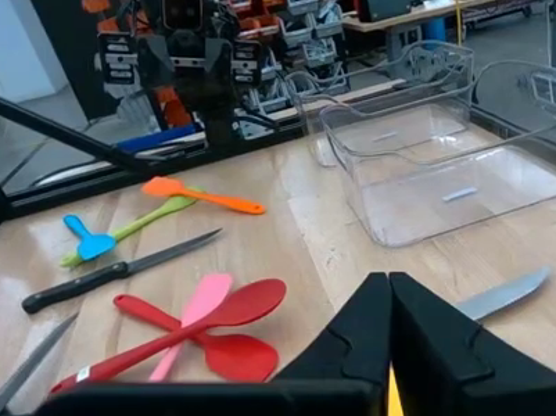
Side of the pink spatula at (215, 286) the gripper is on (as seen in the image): right
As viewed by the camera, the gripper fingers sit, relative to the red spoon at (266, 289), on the right.
